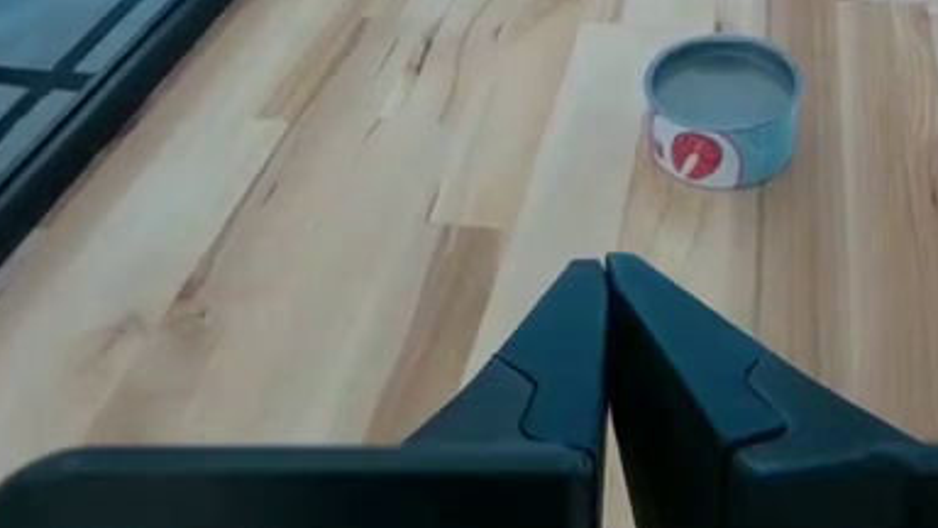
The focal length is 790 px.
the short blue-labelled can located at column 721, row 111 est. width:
6.0 cm
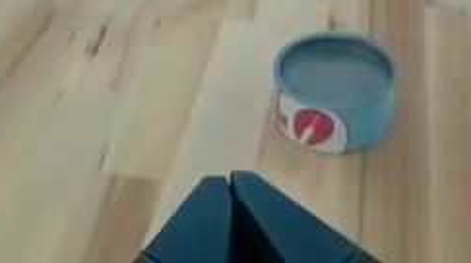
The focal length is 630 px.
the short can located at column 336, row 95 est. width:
6.0 cm
